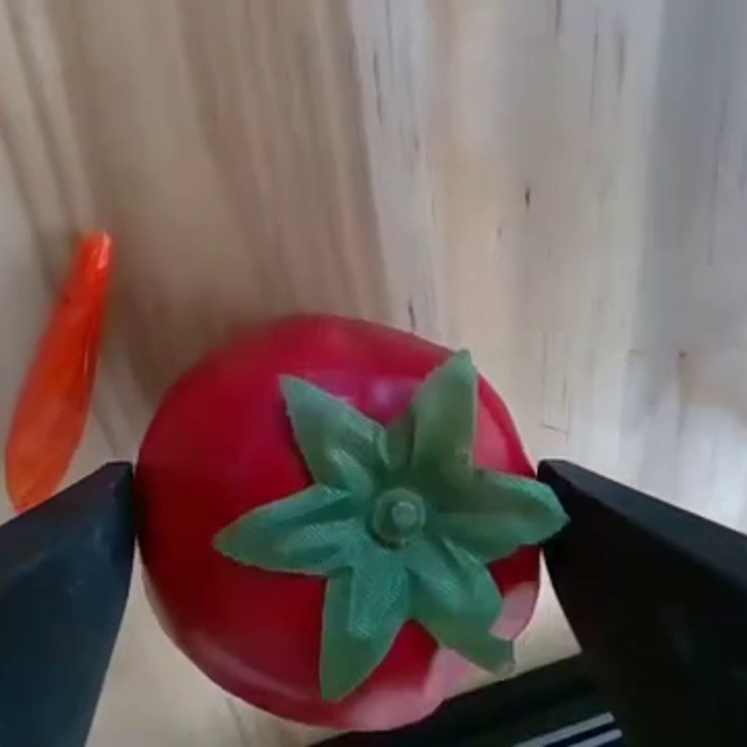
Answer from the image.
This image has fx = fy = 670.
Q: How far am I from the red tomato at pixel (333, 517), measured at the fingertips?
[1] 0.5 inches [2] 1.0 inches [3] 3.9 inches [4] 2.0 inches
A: 2
